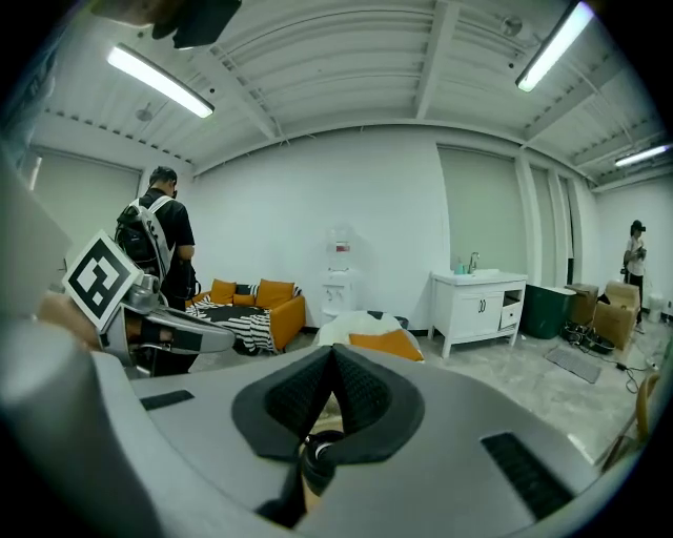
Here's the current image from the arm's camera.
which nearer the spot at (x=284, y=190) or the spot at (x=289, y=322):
spot at (x=289, y=322)
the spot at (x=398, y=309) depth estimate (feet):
6
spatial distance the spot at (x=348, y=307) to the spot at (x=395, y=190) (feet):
5
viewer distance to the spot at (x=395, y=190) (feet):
5
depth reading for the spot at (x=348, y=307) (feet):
5
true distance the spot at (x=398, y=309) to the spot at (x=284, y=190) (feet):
7
